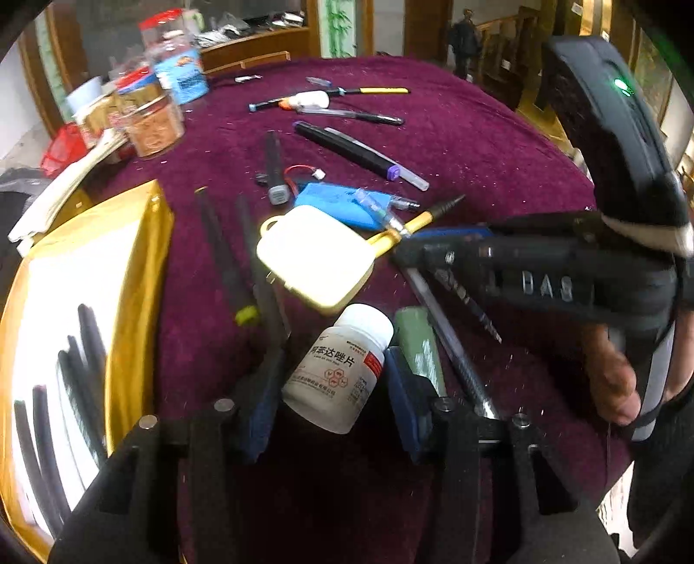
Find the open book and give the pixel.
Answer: not in view
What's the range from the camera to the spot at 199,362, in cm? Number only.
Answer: 13.9
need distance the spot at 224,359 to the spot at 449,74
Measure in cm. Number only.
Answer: 73.8
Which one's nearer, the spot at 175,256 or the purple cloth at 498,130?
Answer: spot at 175,256
